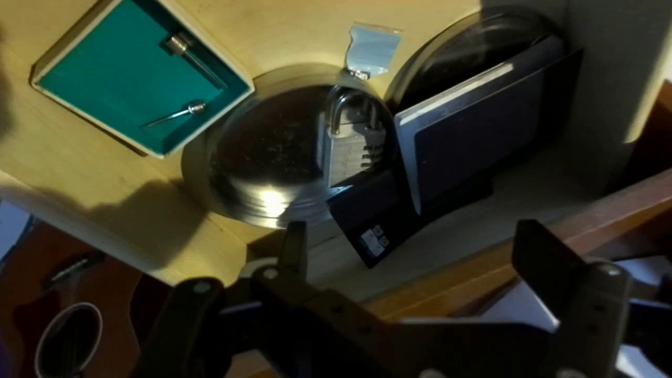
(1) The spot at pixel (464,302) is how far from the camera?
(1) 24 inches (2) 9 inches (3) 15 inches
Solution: (2)
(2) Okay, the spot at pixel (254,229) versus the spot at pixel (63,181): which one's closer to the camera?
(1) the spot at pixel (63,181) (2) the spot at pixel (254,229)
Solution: (1)
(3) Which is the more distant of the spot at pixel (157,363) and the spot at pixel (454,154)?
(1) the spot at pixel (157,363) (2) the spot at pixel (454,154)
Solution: (2)
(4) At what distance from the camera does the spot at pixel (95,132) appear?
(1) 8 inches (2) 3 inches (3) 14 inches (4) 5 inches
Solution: (1)
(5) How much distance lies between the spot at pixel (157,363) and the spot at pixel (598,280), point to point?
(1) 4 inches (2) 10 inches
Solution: (1)
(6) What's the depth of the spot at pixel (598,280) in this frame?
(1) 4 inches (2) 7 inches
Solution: (1)
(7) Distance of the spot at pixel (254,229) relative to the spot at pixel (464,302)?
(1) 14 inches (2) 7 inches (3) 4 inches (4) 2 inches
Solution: (2)
